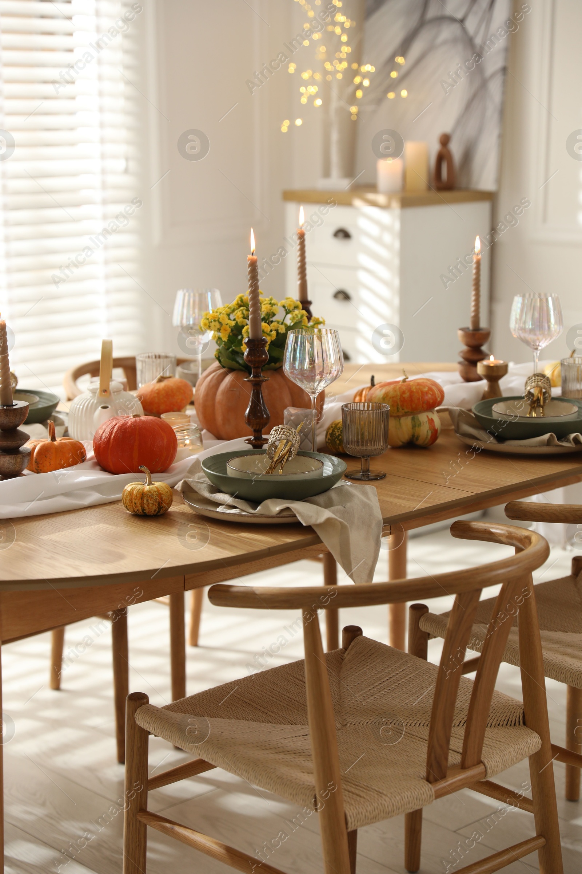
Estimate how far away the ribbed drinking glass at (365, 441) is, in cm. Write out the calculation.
Opposite edges: (365, 402), (365, 480)
Actual span ≈ 13.0 cm
Span in the image = 480 - 402 = 78 px
Focal length ≈ 1890 px
Distance = focal length * actual span / span in the image = 1890 * 13.0 / 78 = 315.0 cm
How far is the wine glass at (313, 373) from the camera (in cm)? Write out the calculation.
Opposite edges: (318, 328), (313, 450)
Actual span ≈ 20.3 cm
Span in the image = sqrt((318 - 313)^2 + (450 - 328)^2) = 122 px
Distance = focal length * actual span / span in the image = 1890 * 20.3 / 122 = 314.5 cm
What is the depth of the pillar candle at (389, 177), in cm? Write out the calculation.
Opposite edges: (389, 157), (389, 193)
Actual span ≈ 9.9 cm
Span in the image = 193 - 157 = 36 px
Distance = focal length * actual span / span in the image = 1890 * 9.9 / 36 = 519.8 cm
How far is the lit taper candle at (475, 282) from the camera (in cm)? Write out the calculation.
Opposite edges: (476, 236), (475, 329)
Actual span ≈ 17.6 cm
Span in the image = sqrt((476 - 475)^2 + (329 - 236)^2) = 93 px
Distance = focal length * actual span / span in the image = 1890 * 17.6 / 93 = 357.7 cm
